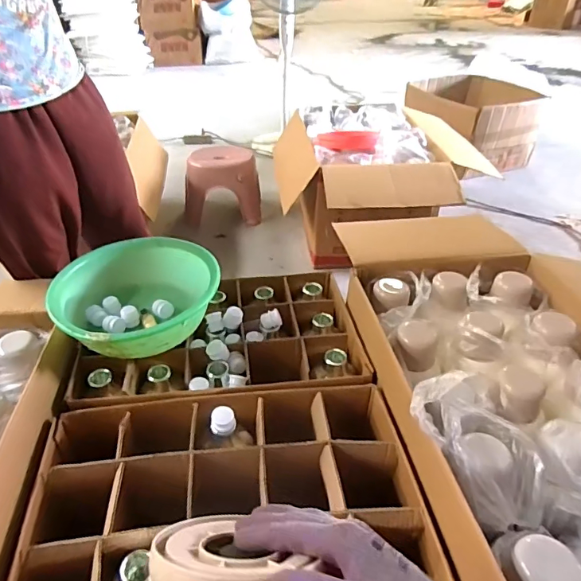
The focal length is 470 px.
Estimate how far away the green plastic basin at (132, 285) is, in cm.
102.9
